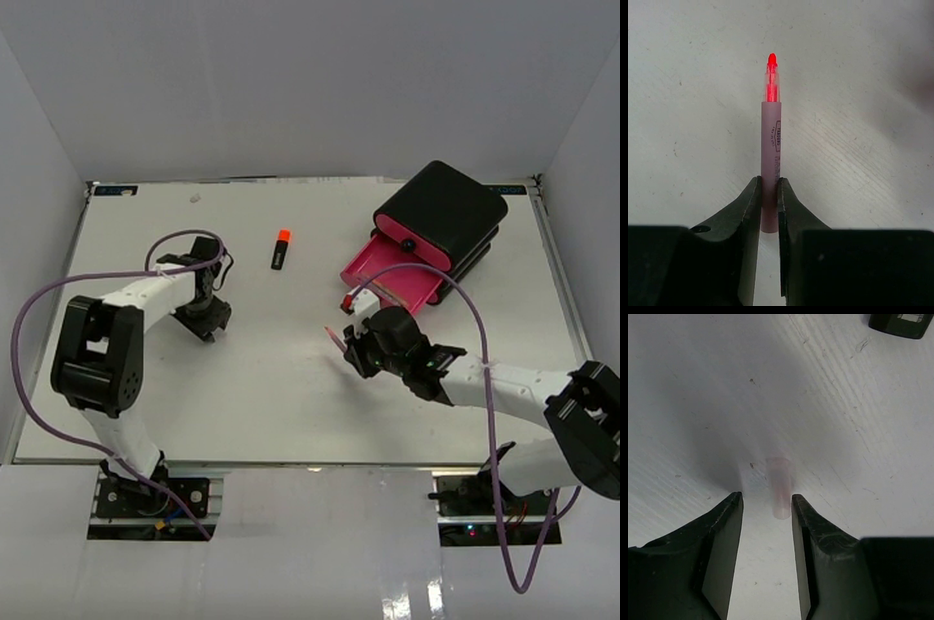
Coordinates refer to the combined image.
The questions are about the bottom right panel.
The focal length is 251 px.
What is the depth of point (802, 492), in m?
0.158
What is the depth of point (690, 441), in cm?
13.2
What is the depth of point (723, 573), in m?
0.101
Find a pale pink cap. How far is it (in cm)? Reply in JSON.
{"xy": [779, 485], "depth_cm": 15.4}
